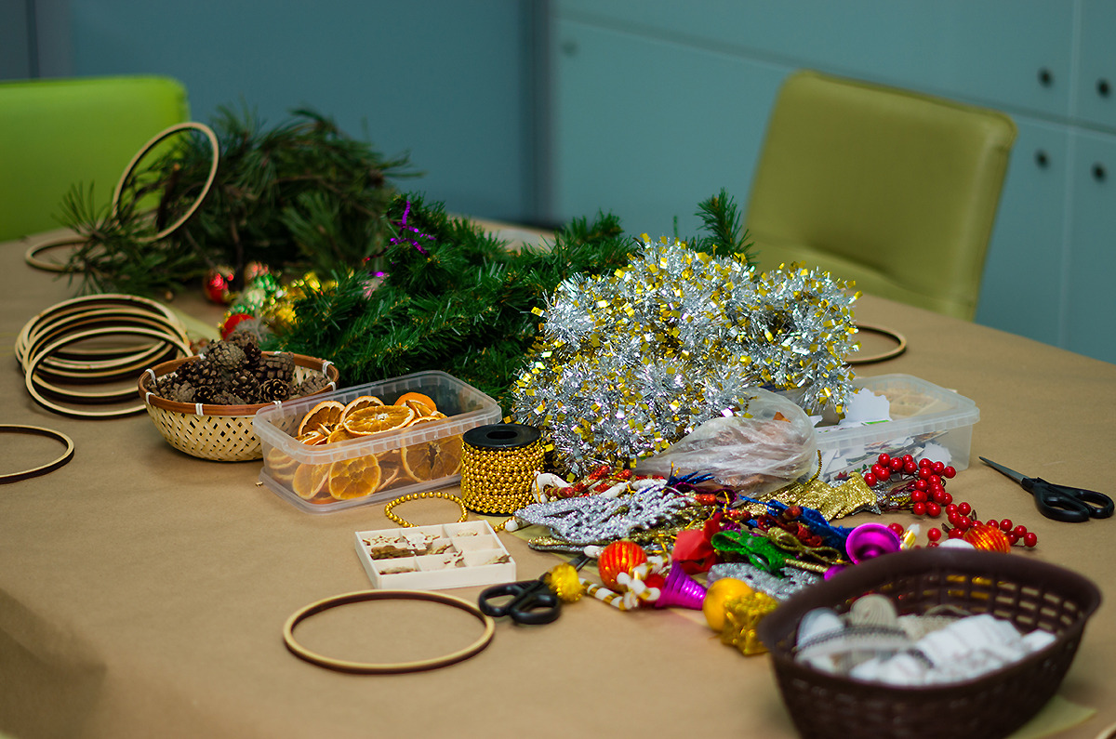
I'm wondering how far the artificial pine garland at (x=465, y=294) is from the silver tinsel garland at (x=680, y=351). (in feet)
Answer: Around 0.9 feet, point to point.
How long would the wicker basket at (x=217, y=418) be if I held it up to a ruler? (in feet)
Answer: 0.6 feet end to end.
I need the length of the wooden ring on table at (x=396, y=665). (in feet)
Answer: I'd say 0.6 feet.
